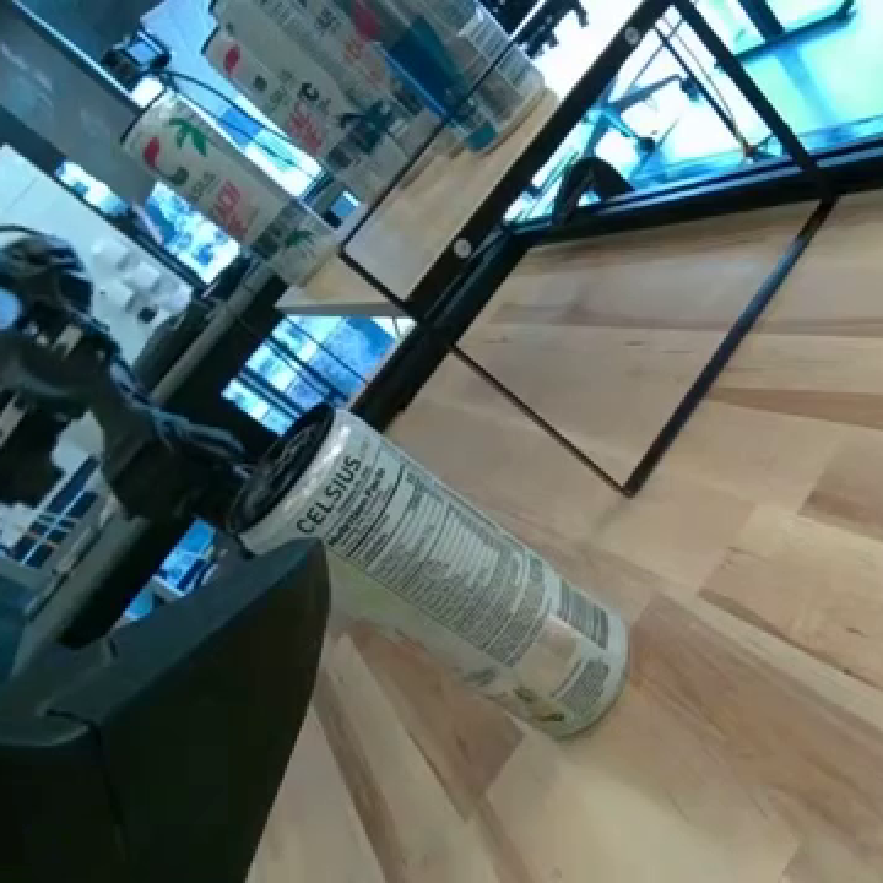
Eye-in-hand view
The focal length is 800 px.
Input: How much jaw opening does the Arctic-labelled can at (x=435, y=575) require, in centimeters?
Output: 5.1 centimeters
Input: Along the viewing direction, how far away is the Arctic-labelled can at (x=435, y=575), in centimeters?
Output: 27.0 centimeters
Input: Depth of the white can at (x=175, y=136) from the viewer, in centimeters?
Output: 54.9 centimeters
